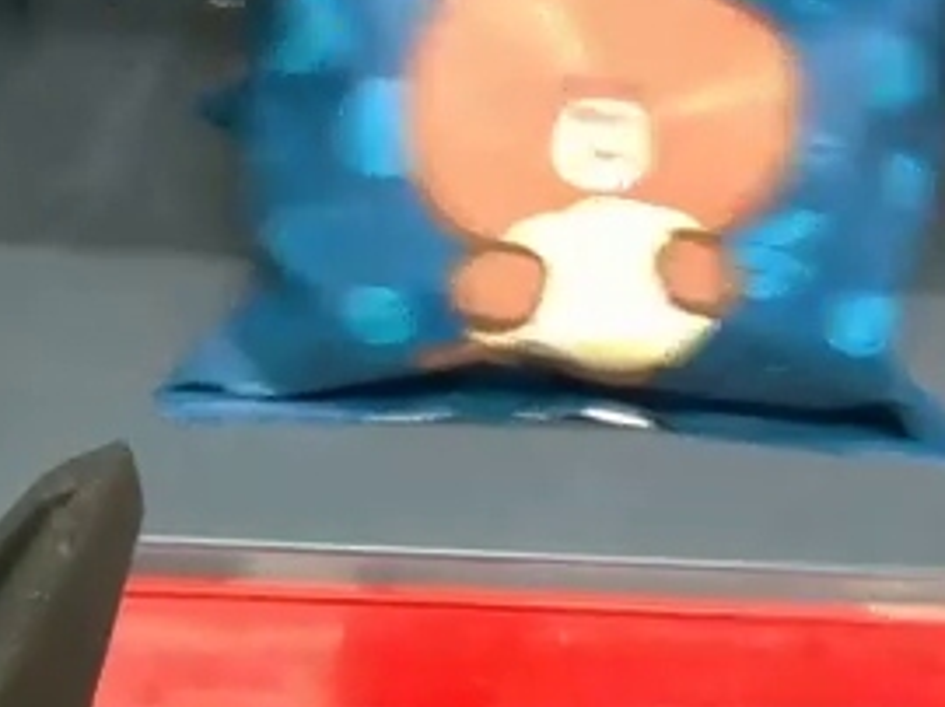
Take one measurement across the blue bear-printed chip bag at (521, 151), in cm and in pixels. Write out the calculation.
True size ≈ 16.6 cm
Edges: (243, 136), (931, 174)
Size in the image = √((931 − 243)² + (174 − 136)²) = 689 px
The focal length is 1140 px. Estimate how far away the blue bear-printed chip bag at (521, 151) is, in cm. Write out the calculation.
Depth = focal length × true size ÷ size in the image = 1140 × 16.6 ÷ 689 = 27.5 cm
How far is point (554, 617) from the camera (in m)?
0.262
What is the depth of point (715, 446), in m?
0.296
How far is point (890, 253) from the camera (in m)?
0.273
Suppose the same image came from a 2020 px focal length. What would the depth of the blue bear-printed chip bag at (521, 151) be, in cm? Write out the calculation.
Depth = focal length × true size ÷ size in the image = 2020 × 16.6 ÷ 689 = 48.7 cm
